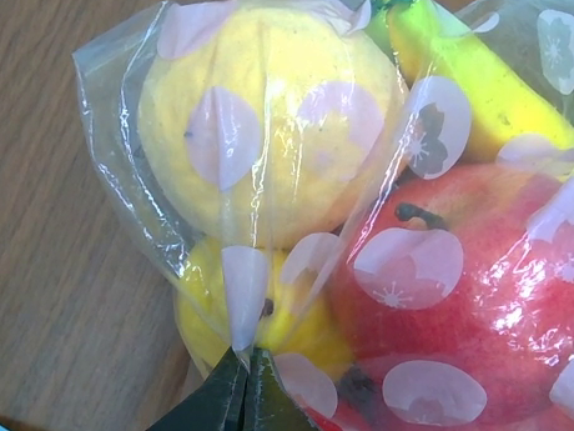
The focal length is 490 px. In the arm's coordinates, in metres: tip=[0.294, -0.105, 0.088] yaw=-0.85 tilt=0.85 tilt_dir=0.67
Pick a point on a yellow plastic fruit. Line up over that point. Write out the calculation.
Yellow plastic fruit: pixel (276, 60)
Where the gripper would land: (247, 331)
Gap right in the picture ≈ 0.007 m
Gap up in the picture ≈ 0.083 m
Picture right, in the arm's axes = (cos(yaw), sin(yaw)) = (cos(-0.85), sin(-0.85)) = (0.660, -0.751)
Picture up, in the arm's axes = (-sin(yaw), cos(yaw)) = (0.751, 0.660)
Move = gap right · picture right + gap up · picture up = 0.007 · (0.660, -0.751) + 0.083 · (0.751, 0.660) = (0.067, 0.050) m
New position = tip + move = (0.294, -0.105) + (0.067, 0.050) = (0.361, -0.055) m
Length of the move = √(0.067² + 0.050²) = 0.084 m
Lined up before moving (within 0.02 m)? 0.084 ≥ 0.02, so no
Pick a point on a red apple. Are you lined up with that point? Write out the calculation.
Red apple: pixel (473, 282)
Where the gripper would land: (247, 331)
Gap right in the picture ≈ 0.057 m
Gap up in the picture ≈ 0.023 m
Picture right, in the arm's axes = (cos(yaw), sin(yaw)) = (cos(-0.85), sin(-0.85)) = (0.660, -0.751)
Picture up, in the arm's axes = (-sin(yaw), cos(yaw)) = (0.751, 0.660)
Move = gap right · picture right + gap up · picture up = 0.057 · (0.660, -0.751) + 0.023 · (0.751, 0.660) = (0.055, -0.028) m
New position = tip + move = (0.294, -0.105) + (0.055, -0.028) = (0.349, -0.133) m
Length of the move = √(0.055² + (-0.028)²) = 0.062 m
Lined up (within 0.02 m)? 0.062 ≥ 0.02, so no
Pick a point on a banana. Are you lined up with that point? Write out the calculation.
Banana: pixel (432, 43)
Where the gripper would land: (247, 331)
Gap right in the picture ≈ 0.053 m
Gap up in the picture ≈ 0.092 m
Picture right, in the arm's axes = (cos(yaw), sin(yaw)) = (cos(-0.85), sin(-0.85)) = (0.660, -0.751)
Picture up, in the arm's axes = (-sin(yaw), cos(yaw)) = (0.751, 0.660)
Move = gap right · picture right + gap up · picture up = 0.053 · (0.660, -0.751) + 0.092 · (0.751, 0.660) = (0.104, 0.021) m
New position = tip + move = (0.294, -0.105) + (0.104, 0.021) = (0.398, -0.084) m
Length of the move = √(0.104² + 0.021²) = 0.106 m
Lined up (within 0.02 m)? 0.106 ≥ 0.02, so no
